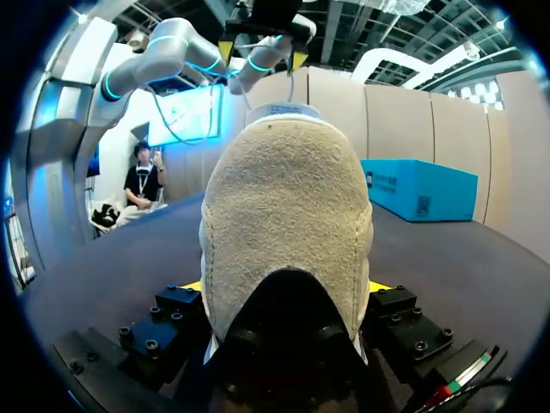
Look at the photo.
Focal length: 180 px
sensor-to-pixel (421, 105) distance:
1.324 meters
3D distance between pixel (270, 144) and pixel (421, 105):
2.272 meters
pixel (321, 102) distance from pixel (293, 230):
1.769 meters
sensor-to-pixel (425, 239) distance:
0.248 meters
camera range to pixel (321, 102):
1.461 meters
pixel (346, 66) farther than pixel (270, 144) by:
3.306 meters
